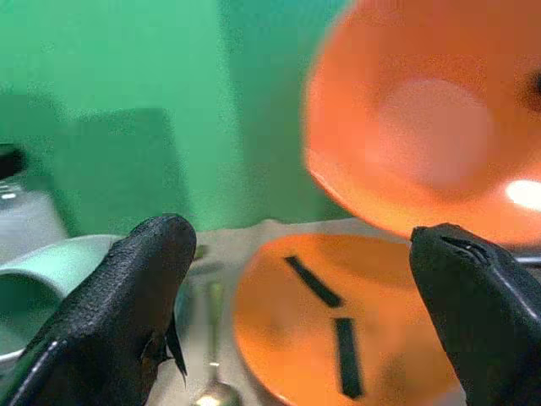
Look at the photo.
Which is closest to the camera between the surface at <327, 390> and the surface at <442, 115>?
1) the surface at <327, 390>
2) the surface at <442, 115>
1
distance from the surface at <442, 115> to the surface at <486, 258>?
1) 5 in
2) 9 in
2
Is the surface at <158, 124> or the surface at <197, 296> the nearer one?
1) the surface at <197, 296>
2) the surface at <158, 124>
1
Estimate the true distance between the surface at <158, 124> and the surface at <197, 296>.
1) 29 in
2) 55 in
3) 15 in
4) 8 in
4
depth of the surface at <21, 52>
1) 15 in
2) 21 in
1
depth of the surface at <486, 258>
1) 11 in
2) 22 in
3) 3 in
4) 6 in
3
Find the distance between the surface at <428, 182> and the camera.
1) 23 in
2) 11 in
2
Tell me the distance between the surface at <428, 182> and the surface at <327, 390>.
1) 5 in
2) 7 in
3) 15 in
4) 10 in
2
